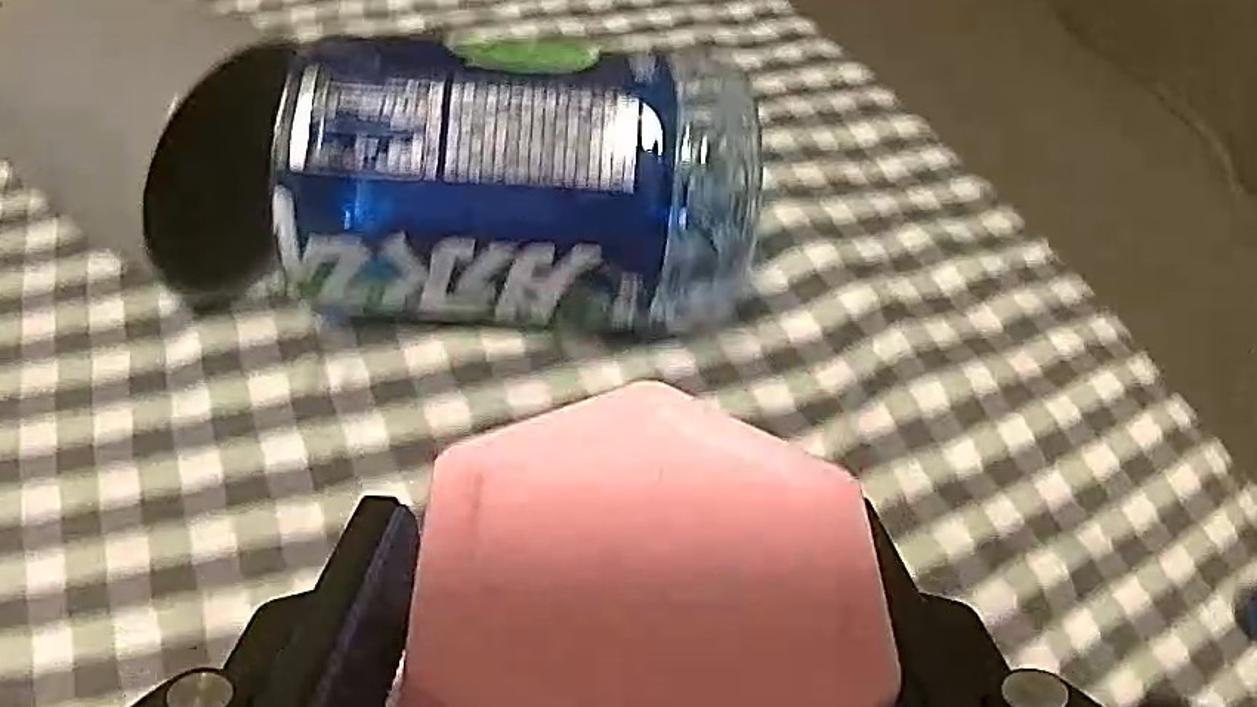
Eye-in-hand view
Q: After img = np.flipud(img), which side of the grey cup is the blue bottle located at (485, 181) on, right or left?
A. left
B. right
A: B. right
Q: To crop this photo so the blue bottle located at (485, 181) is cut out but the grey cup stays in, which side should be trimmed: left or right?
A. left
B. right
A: B. right
